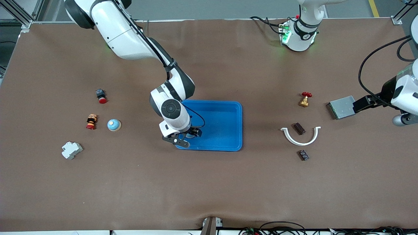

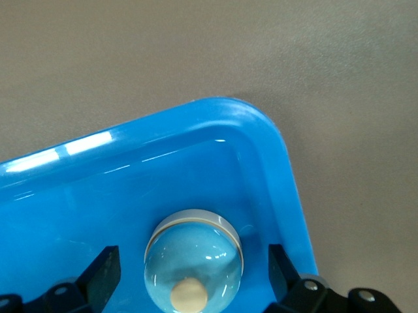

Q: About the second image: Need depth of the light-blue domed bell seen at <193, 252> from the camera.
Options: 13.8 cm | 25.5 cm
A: 13.8 cm
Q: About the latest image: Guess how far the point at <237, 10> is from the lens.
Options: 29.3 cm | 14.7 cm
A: 14.7 cm
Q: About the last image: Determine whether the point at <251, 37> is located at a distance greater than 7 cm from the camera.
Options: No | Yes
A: Yes
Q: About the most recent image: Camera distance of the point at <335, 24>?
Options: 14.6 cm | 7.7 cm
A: 14.6 cm
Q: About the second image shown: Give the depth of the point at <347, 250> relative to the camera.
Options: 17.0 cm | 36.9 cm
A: 17.0 cm
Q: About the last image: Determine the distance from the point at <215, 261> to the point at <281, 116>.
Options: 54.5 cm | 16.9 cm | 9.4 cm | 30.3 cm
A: 9.4 cm
